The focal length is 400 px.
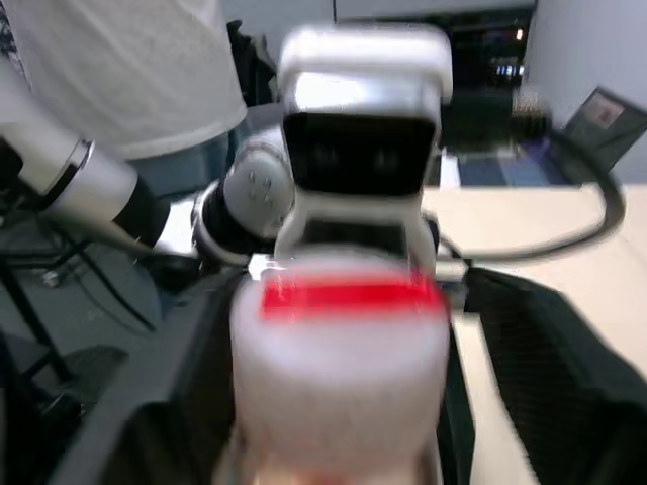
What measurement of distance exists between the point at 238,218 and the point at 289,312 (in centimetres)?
21.1

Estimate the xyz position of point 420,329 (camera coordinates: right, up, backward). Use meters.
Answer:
(0.020, -0.018, -0.080)

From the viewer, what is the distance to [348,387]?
0.234 ft

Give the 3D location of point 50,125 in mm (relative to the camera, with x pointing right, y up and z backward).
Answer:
(-186, 81, -272)

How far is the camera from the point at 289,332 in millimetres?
76

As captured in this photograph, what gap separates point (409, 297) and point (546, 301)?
26mm

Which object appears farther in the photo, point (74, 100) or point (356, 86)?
point (74, 100)

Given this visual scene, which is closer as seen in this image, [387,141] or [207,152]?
[387,141]

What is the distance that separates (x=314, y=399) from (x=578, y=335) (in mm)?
47

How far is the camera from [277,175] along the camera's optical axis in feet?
0.813

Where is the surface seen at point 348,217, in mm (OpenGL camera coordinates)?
(10, 8, -130)

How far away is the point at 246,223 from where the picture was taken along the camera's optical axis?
28.2 centimetres

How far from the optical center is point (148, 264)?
0.332 meters

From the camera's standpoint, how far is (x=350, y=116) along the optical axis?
0.100 metres

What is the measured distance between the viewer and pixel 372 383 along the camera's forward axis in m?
0.072

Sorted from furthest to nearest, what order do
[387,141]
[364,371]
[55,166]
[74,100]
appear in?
[74,100]
[55,166]
[387,141]
[364,371]

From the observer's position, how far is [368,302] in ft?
0.267

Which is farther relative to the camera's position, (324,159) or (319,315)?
(324,159)

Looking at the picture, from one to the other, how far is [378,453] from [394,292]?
32 mm

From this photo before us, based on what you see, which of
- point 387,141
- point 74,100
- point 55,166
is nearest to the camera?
point 387,141

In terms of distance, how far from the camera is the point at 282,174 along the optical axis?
247 mm

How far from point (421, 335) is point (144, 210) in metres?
0.293

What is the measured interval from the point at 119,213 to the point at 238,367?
27.0 cm
